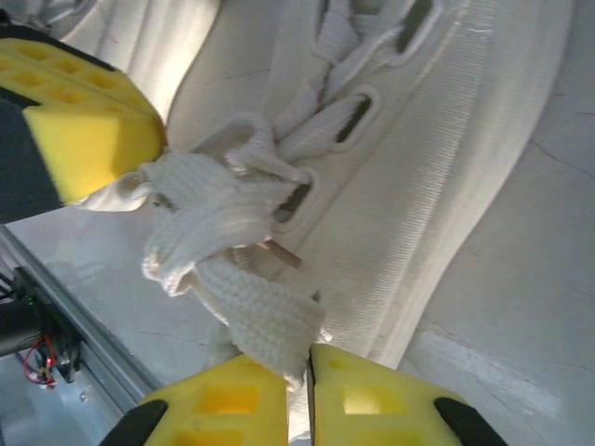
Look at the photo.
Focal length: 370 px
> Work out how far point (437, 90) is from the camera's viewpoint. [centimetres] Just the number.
11.0
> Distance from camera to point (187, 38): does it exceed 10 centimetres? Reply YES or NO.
YES
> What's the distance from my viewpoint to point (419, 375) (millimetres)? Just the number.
170
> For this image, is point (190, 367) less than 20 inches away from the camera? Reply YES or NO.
YES
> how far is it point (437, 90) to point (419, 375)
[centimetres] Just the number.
12.8
